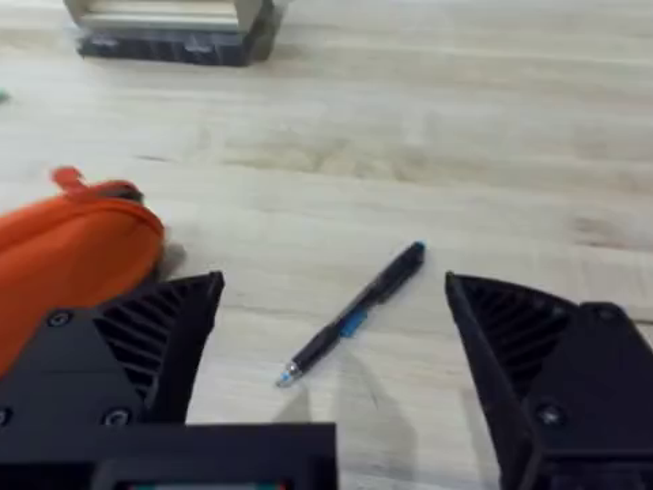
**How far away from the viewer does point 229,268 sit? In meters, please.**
Point 229,268 sits about 0.37 meters away.

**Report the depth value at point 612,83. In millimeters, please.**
Close to 470 millimeters.

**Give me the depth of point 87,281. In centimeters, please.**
About 31 centimeters.

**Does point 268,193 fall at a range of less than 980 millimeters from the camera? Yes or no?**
Yes.

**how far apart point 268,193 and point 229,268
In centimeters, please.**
Straight line: 8 centimeters.

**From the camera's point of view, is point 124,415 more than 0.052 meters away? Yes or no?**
Yes.

